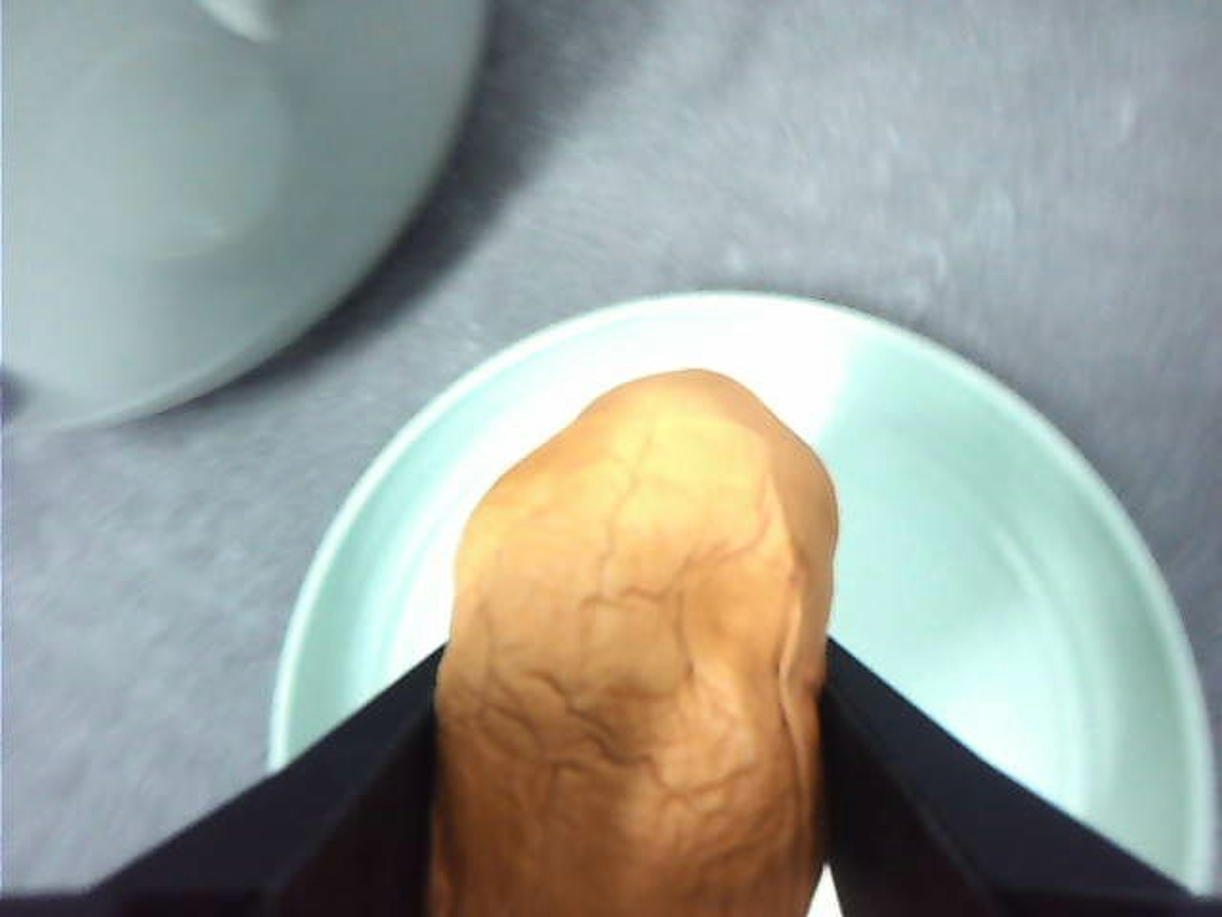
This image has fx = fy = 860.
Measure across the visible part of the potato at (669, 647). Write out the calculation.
Physical size: about 4.1 cm
Edge pixels: (452, 638), (824, 655)
Size in the image = sqrt((824 - 452)^2 + (655 - 638)^2) = 372 px
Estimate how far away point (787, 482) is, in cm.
10.0
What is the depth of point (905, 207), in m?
0.236
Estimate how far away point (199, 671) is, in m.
0.246
